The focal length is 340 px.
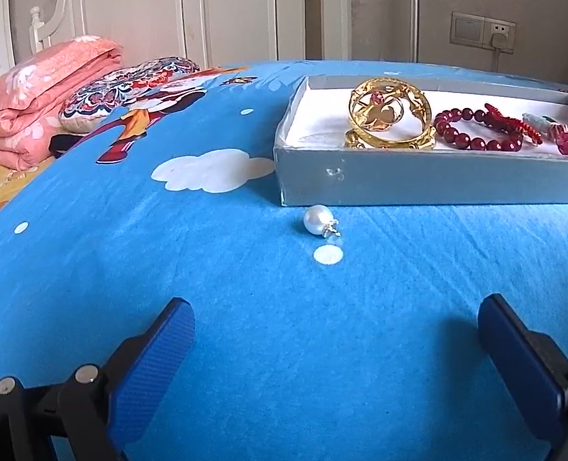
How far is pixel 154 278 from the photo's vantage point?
0.15 m

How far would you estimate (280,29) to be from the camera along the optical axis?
823 millimetres

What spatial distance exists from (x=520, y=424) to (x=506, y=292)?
0.192 ft

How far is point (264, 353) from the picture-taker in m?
0.11

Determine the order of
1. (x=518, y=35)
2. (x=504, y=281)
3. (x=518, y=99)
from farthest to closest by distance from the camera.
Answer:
(x=518, y=35)
(x=518, y=99)
(x=504, y=281)

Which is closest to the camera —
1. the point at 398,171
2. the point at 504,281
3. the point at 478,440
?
the point at 478,440

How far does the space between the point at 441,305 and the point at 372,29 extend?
878 millimetres

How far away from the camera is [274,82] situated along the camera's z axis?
0.41 m

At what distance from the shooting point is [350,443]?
0.273 ft

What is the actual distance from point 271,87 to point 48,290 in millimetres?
335

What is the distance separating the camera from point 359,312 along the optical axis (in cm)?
12.2

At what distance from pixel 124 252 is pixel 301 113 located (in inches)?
6.45

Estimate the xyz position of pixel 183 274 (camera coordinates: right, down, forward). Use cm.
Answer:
(-4.5, 2.0, 14.8)

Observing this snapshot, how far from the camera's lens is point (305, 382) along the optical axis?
0.335 feet

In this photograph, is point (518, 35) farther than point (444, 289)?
Yes

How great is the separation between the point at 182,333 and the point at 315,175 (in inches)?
3.86

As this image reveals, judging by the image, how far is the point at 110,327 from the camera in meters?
0.13

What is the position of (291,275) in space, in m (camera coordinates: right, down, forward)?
(0.003, 0.019, 0.142)

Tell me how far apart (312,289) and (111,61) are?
126.6 centimetres

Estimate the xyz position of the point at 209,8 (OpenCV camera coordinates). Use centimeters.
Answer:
(-24.9, -65.1, 85.1)

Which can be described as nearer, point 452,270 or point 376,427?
point 376,427

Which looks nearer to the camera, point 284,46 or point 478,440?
point 478,440

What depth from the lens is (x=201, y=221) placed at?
18.0 cm
